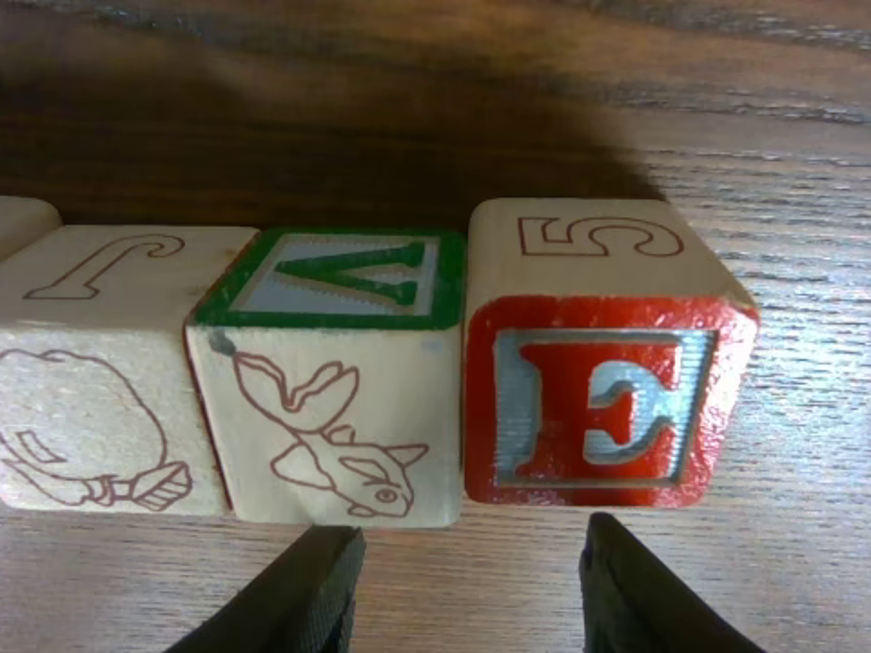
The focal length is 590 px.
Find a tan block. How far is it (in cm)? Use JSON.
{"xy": [49, 345], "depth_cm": 6.3}
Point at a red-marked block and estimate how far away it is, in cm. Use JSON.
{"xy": [614, 314], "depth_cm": 6.0}
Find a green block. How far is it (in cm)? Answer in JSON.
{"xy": [316, 278], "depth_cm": 7.2}
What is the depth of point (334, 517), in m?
0.08
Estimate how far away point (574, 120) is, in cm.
7.9
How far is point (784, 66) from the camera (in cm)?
7.5
